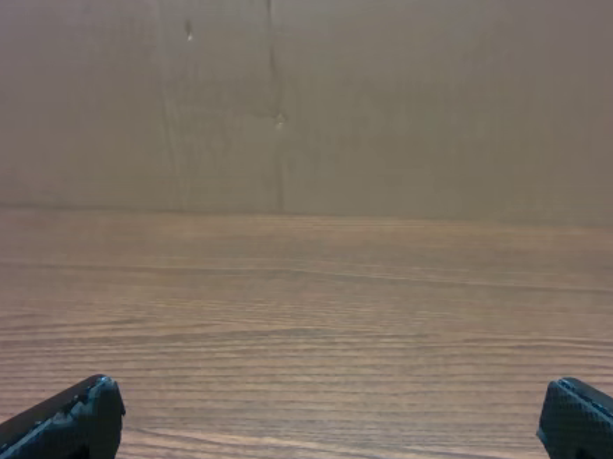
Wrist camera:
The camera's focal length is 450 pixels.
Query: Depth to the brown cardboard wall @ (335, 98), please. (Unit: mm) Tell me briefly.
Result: Depth: 570 millimetres.
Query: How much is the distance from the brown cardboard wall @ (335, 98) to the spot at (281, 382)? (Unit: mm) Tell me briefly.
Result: ~363 millimetres
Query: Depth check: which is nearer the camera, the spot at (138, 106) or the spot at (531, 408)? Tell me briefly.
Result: The spot at (531, 408), it seems.
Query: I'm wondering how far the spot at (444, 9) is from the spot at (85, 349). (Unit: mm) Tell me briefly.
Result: About 510 millimetres.
